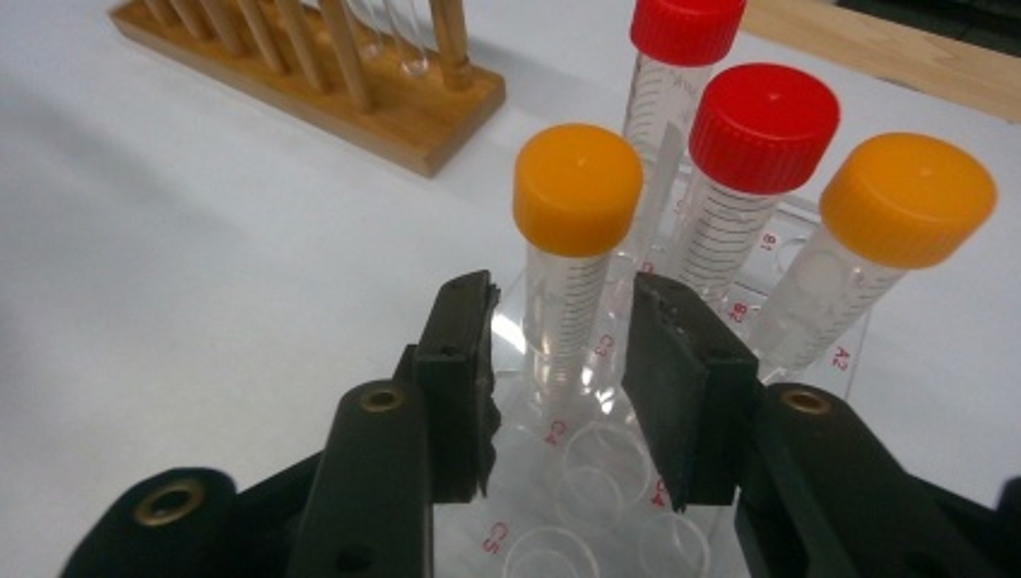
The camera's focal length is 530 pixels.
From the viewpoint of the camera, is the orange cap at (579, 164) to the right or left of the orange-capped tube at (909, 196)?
Left
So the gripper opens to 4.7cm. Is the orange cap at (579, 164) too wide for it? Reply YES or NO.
NO
